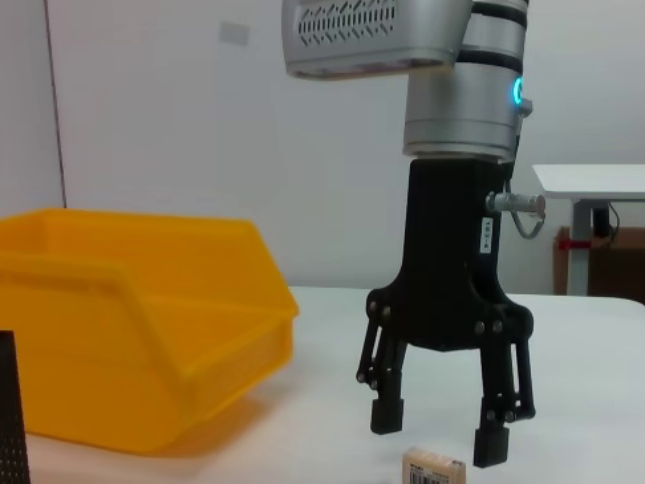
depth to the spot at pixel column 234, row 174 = 85.6 cm.
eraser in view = Yes.
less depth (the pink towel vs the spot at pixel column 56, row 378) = Not in this picture.
